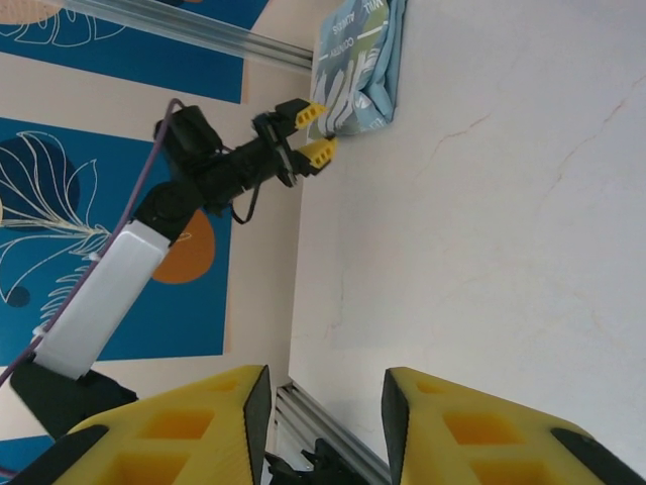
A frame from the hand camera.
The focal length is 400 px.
how far away is the spot at x=175, y=360 from the camera in this shot
Report lengths in inches. Number only.
Answer: 30.2
For this image, determine the depth of the spot at x=41, y=445. Report lengths in inches. Number only.
Answer: 26.0
What's the camera's distance to the spot at x=265, y=72, in inches? Number only.
Answer: 33.4
